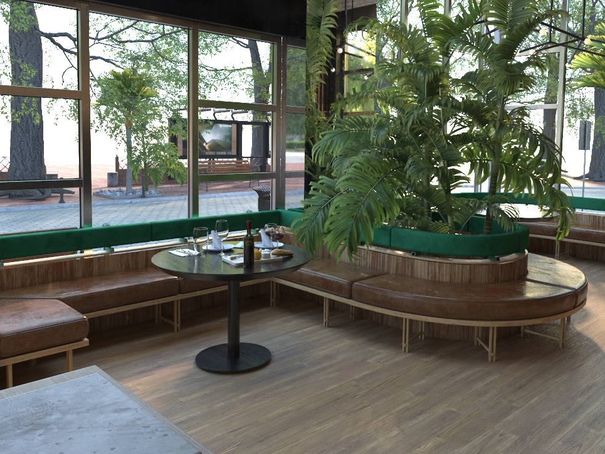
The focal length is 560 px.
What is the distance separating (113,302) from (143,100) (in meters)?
1.76

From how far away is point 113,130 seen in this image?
4.76 metres

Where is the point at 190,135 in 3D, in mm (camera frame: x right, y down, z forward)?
(-1033, -850, 5198)

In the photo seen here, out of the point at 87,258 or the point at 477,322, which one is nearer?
the point at 477,322

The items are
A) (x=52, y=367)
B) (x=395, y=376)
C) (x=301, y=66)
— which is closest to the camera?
(x=395, y=376)

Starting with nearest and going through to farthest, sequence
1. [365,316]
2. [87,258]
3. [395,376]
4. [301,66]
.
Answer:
[395,376]
[87,258]
[365,316]
[301,66]

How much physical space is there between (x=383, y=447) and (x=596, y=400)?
1465mm

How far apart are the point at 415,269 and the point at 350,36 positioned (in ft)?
8.91

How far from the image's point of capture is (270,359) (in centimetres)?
411

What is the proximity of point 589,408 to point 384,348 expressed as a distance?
4.84 ft

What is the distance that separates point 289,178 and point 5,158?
2542 millimetres

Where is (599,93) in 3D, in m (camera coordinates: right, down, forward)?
(4.08, -1.83, 7.24)

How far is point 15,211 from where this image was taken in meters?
4.39

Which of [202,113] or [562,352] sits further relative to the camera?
[202,113]

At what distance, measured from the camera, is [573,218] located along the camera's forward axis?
4761 millimetres

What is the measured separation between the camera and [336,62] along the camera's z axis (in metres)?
5.70

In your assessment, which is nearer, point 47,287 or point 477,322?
point 477,322

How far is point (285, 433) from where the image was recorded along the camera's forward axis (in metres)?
3.10

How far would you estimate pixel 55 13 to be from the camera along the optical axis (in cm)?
435

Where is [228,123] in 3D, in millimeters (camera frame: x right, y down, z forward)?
(-724, -1011, 5474)

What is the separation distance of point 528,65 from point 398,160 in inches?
55.3

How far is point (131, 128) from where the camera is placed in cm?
486

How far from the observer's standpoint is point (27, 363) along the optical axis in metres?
4.11
